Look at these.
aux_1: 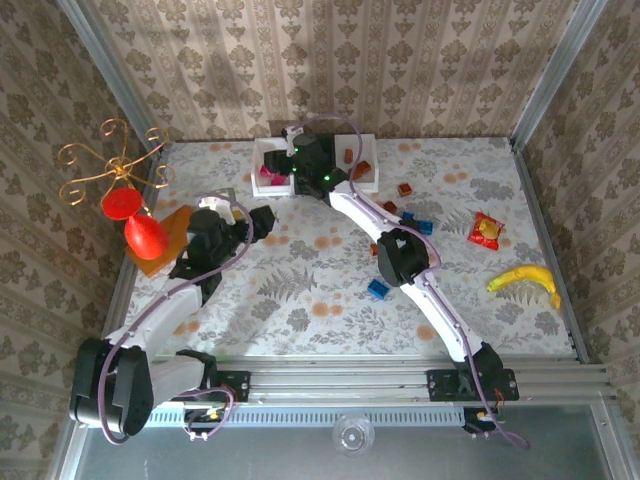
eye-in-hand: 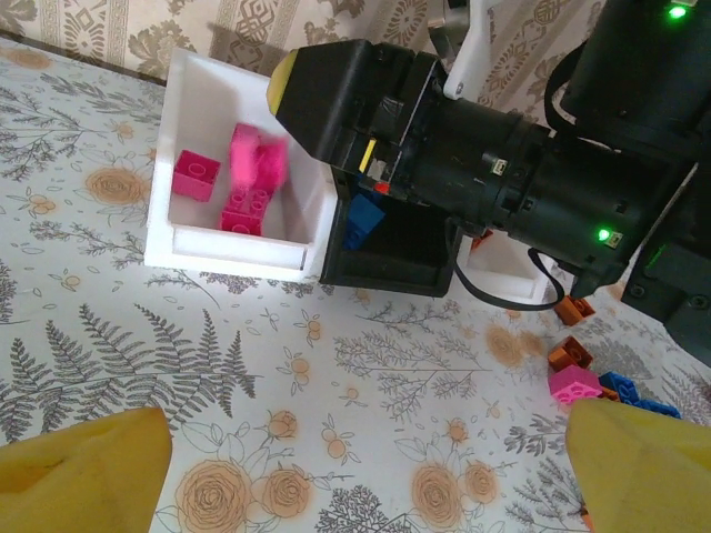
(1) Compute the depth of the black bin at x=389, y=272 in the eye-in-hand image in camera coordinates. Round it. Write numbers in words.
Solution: fourteen inches
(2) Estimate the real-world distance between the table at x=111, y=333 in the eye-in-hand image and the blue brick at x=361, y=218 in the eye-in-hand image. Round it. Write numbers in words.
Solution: eight inches
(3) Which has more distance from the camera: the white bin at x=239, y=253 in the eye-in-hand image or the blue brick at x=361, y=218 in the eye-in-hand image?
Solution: the blue brick
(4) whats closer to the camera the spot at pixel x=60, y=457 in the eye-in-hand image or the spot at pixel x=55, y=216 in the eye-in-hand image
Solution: the spot at pixel x=60, y=457 in the eye-in-hand image
